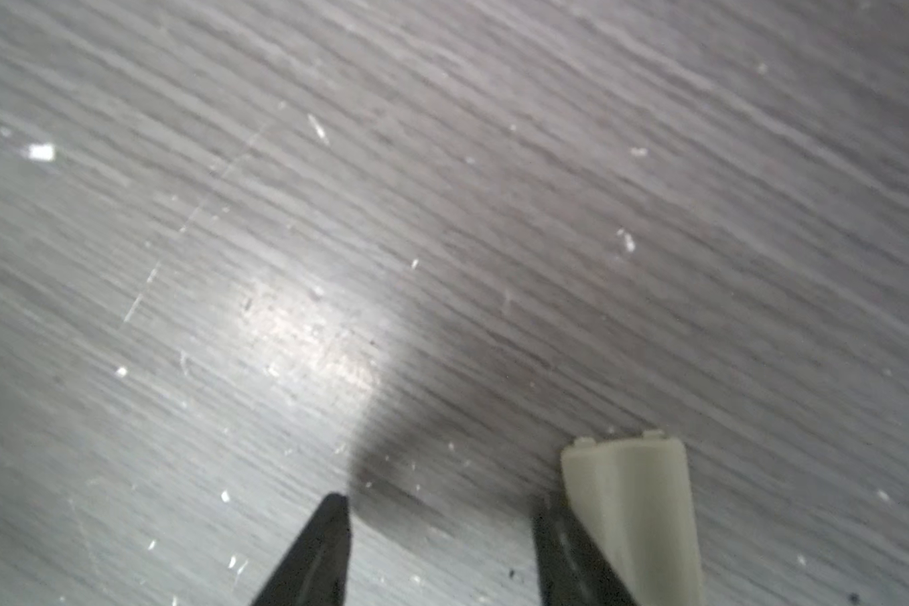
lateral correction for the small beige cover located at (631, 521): Right 3.8 cm
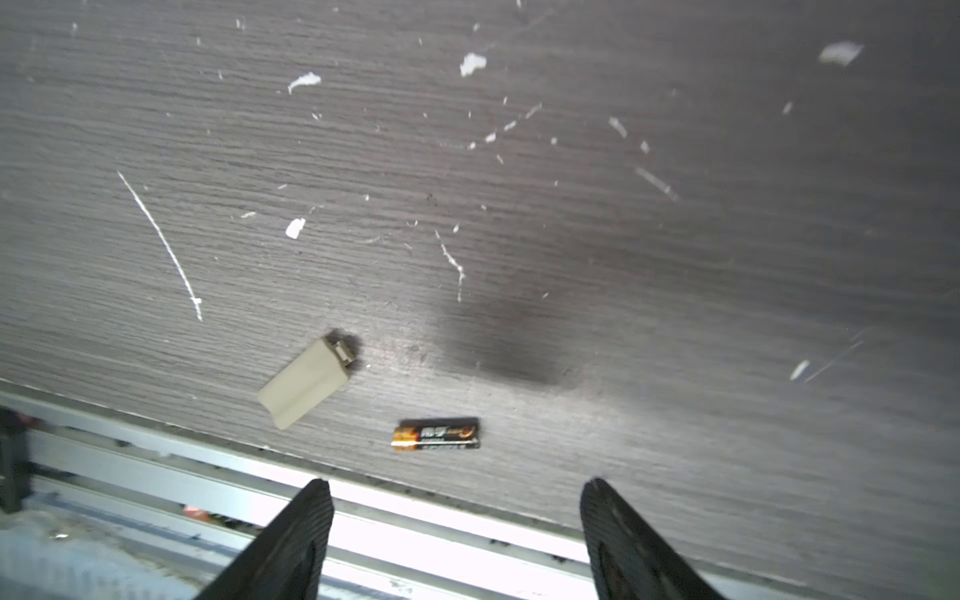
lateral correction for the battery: Left 0.9 cm
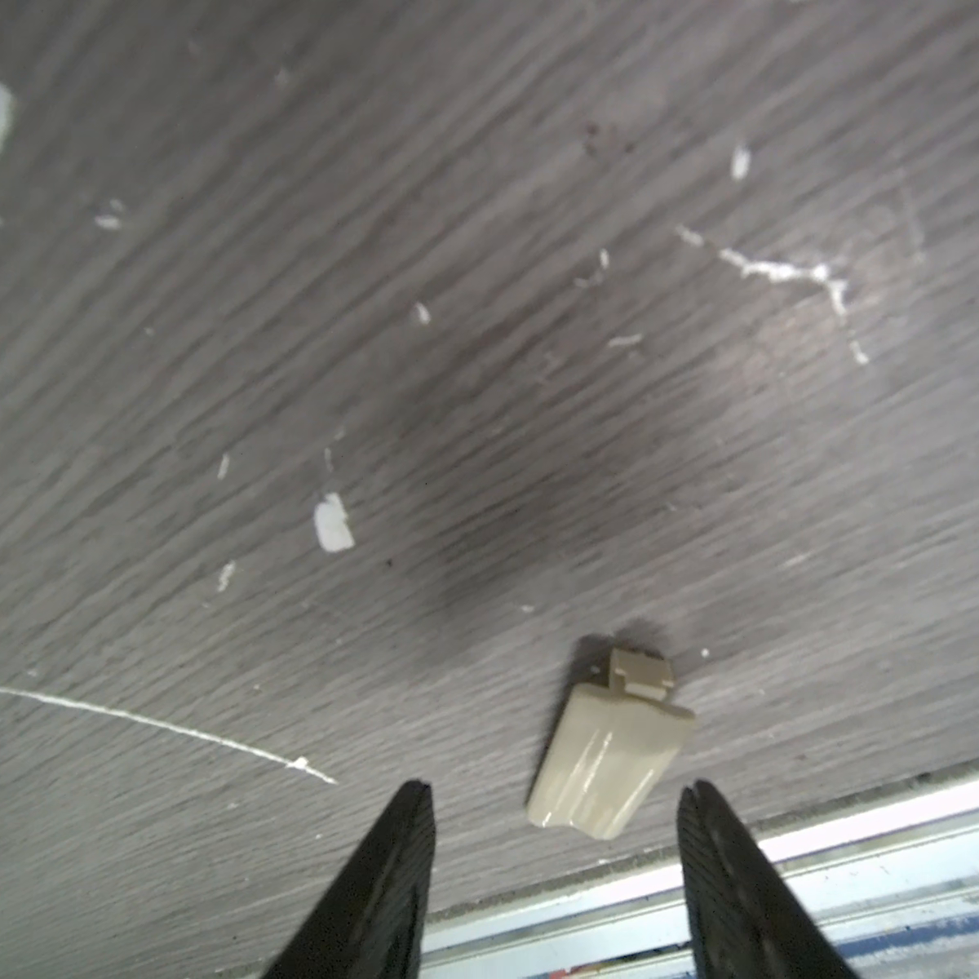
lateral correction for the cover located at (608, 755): Right 1.1 cm
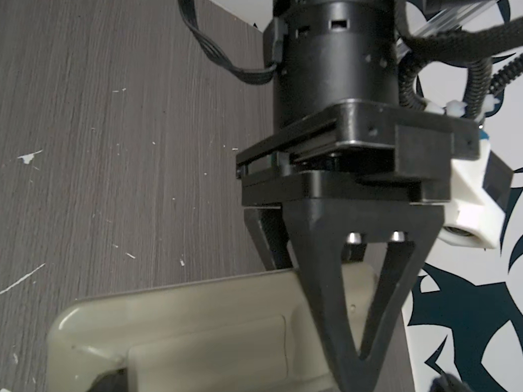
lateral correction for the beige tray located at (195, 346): Left 2.8 cm
